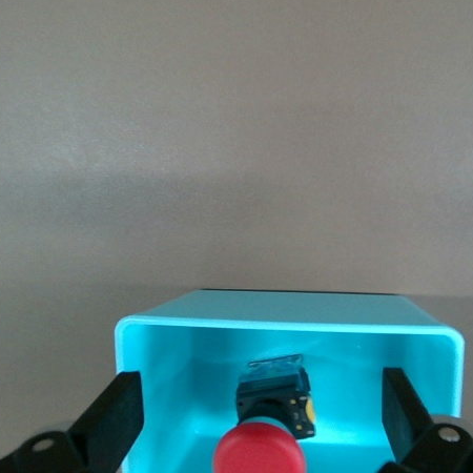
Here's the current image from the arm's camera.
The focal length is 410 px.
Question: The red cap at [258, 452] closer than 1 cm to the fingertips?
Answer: no

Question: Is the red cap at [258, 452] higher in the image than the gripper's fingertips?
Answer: no

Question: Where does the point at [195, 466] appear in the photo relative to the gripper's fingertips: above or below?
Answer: below

